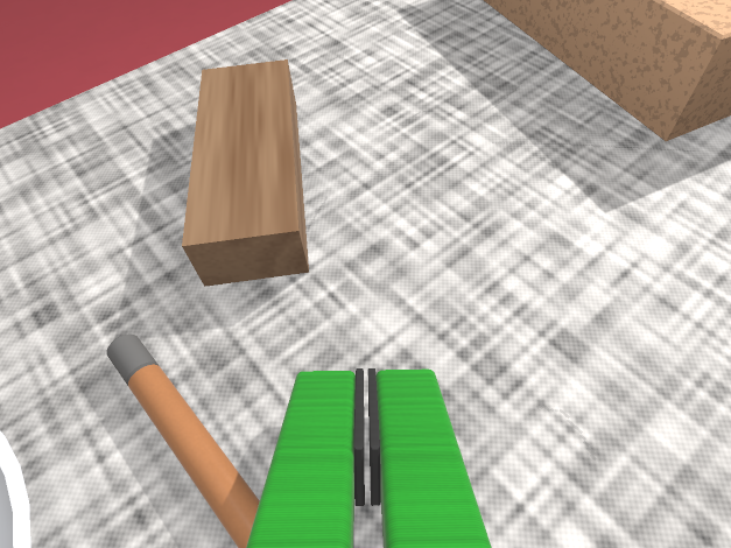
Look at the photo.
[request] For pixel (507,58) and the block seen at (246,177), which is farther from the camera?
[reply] pixel (507,58)
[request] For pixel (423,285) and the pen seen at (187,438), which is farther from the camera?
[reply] pixel (423,285)
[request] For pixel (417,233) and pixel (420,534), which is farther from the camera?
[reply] pixel (417,233)
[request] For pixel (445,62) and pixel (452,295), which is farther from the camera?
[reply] pixel (445,62)
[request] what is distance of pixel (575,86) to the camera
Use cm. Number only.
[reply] 19.1
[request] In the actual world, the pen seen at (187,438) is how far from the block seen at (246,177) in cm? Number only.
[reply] 7.3
